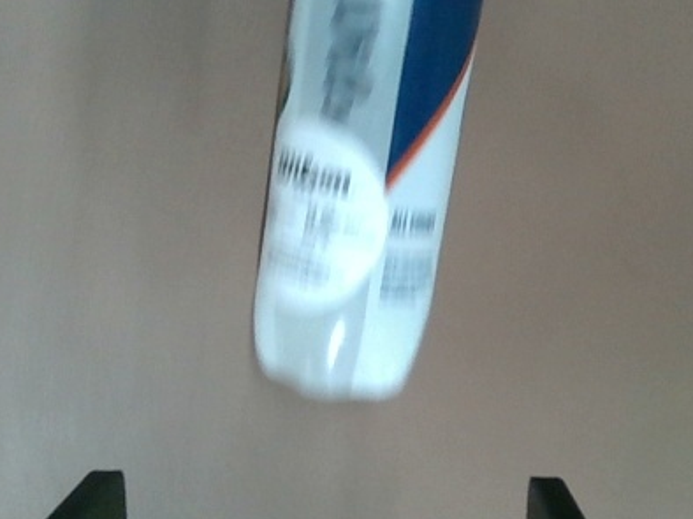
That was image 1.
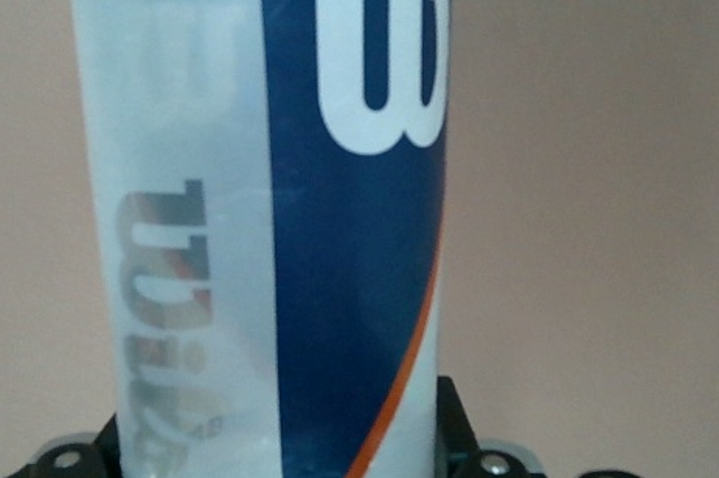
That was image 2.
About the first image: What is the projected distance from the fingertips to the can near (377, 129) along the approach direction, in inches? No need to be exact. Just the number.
4
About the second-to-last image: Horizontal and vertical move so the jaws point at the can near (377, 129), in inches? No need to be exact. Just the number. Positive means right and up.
[+0, +4]
